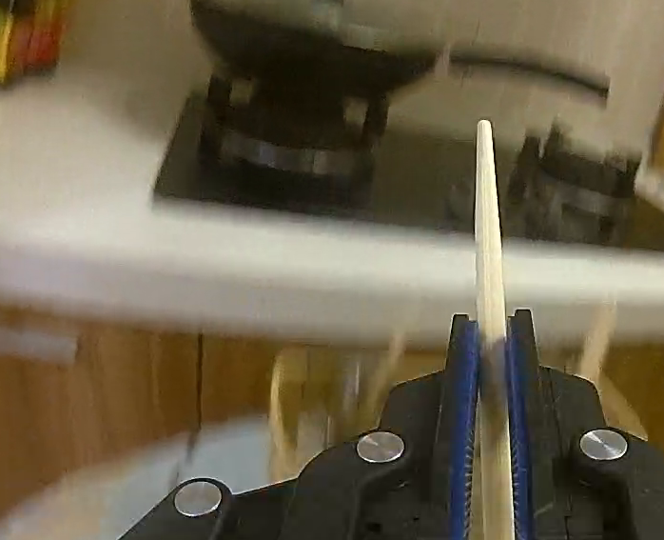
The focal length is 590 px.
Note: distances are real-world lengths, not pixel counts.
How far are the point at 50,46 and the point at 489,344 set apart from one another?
83.4 cm

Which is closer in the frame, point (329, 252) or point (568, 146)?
point (329, 252)

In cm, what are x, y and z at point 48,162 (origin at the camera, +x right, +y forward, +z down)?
(-28.1, 51.6, -9.0)

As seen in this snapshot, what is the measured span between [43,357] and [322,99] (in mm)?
407

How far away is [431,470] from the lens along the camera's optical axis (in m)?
0.085

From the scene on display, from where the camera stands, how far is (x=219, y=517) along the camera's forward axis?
76mm

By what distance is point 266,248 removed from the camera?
0.467 metres

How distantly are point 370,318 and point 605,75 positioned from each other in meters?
0.865

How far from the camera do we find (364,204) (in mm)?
587

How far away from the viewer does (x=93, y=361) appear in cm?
46.4

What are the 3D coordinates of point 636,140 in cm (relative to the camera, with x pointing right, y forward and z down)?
(65.1, 110.9, -27.4)

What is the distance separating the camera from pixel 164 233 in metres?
0.452

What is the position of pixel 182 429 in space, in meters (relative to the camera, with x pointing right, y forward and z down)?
(-0.142, 0.510, 0.144)

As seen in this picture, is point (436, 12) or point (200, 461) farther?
point (436, 12)

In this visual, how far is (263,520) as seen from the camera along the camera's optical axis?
0.080 metres

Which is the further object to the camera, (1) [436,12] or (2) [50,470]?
(1) [436,12]

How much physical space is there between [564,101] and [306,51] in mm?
695

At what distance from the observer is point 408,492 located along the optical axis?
81 mm

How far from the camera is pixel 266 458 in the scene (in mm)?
417

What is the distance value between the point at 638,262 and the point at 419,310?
0.298 meters

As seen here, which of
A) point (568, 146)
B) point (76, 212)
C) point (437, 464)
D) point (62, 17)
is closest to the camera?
point (437, 464)

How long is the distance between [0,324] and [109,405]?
11.9 cm

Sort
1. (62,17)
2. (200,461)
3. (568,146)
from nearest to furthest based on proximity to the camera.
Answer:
(200,461) → (62,17) → (568,146)
